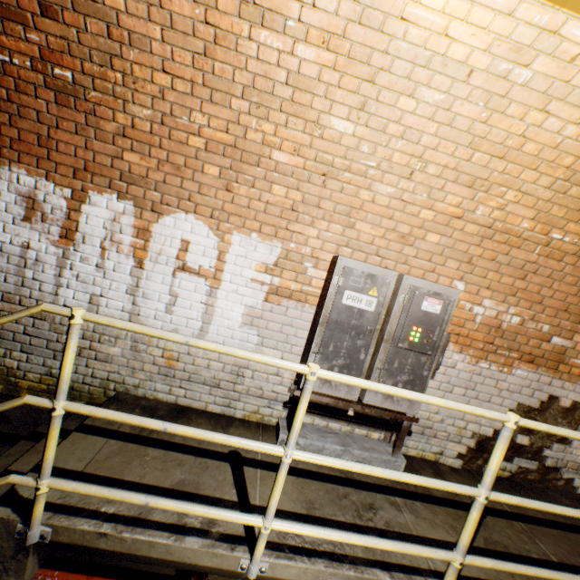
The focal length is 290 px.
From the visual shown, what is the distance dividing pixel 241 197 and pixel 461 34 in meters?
1.92

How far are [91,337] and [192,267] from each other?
48.3 inches

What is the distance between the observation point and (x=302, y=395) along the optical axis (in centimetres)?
160

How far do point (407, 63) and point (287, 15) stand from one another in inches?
34.5

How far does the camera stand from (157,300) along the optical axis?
113 inches

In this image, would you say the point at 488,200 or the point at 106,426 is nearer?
the point at 106,426

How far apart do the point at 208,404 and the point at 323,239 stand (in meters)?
2.08

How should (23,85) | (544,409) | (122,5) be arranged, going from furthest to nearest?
(544,409), (23,85), (122,5)

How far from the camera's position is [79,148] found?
254cm

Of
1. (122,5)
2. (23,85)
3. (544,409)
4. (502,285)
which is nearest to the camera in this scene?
(122,5)

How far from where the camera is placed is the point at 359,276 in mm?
2656

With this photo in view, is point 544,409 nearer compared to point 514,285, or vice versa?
point 514,285

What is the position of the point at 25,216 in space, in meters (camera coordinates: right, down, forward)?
(-2.43, -0.68, 2.66)

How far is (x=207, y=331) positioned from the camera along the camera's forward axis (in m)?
2.95

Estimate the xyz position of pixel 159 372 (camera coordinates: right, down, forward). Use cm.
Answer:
(-134, 84, 297)

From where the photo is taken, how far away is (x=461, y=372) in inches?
126

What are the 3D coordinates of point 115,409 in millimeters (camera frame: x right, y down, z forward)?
(-1621, 1108, 2695)

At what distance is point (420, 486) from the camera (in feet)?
9.27

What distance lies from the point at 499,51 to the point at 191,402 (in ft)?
12.6

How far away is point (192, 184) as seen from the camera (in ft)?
8.70

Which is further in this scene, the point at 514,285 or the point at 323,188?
the point at 514,285

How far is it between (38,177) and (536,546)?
17.7ft

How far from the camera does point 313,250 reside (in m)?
2.85
